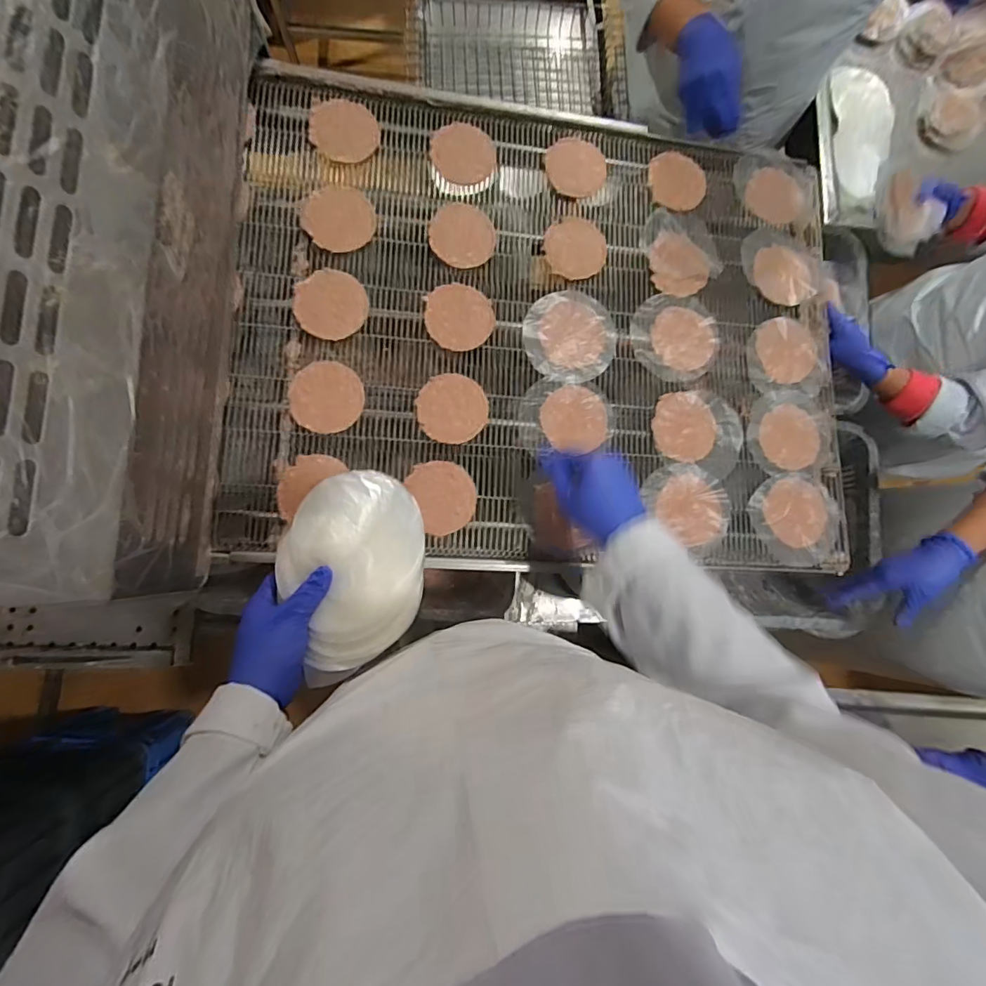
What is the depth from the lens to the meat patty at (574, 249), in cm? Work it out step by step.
Edge pixels: (572, 216), (572, 282)
True size across the view ≈ 8.8 cm
Size in the image = 282 - 216 = 66 px
Focal length ≈ 490 px
Depth = focal length × true size / size in the image = 490 × 8.8 / 66 = 65.3 cm
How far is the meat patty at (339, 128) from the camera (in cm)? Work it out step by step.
Edge pixels: (308, 131), (380, 131)
True size across the view ≈ 9.5 cm
Size in the image = 380 - 308 = 72 px
Depth = focal length × true size / size in the image = 490 × 9.5 / 72 = 64.7 cm
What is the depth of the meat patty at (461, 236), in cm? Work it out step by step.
Edge pixels: (427, 236), (496, 236)
True size across the view ≈ 8.9 cm
Size in the image = 496 - 427 = 69 px
Depth = focal length × true size / size in the image = 490 × 8.9 / 69 = 63.2 cm
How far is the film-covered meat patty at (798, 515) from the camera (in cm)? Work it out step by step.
Edge pixels: (794, 473), (794, 566)
True size across the view ≈ 12.3 cm
Size in the image = 566 - 473 = 93 px
Depth = focal length × true size / size in the image = 490 × 12.3 / 93 = 64.8 cm
